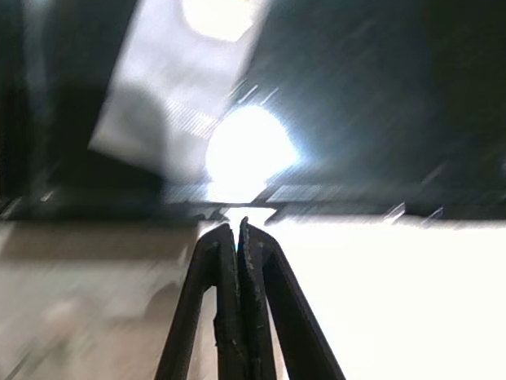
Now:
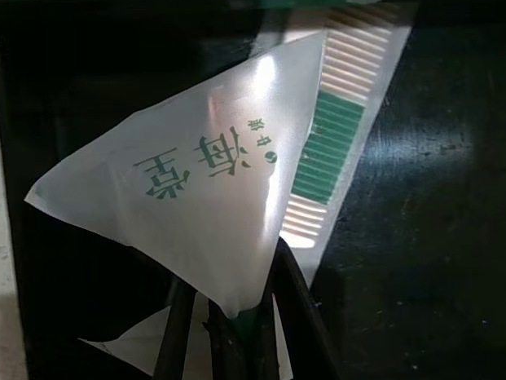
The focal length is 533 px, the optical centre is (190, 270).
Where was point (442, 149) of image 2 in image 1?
out of view
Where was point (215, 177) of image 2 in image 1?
out of view
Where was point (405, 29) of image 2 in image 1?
out of view
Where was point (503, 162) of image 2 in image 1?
out of view
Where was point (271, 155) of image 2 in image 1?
out of view
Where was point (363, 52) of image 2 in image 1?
out of view
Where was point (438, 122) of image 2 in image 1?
out of view
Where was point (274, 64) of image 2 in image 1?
out of view
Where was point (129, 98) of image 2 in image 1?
out of view
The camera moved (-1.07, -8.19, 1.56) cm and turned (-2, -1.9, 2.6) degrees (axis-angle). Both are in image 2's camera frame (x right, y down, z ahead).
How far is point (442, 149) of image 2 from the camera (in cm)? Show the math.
In image 1: out of view, so can't triangulate
Depth by eye ≈ 15.2 cm
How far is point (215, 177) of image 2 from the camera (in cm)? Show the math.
In image 1: out of view, so can't triangulate
Depth by eye ≈ 10.1 cm
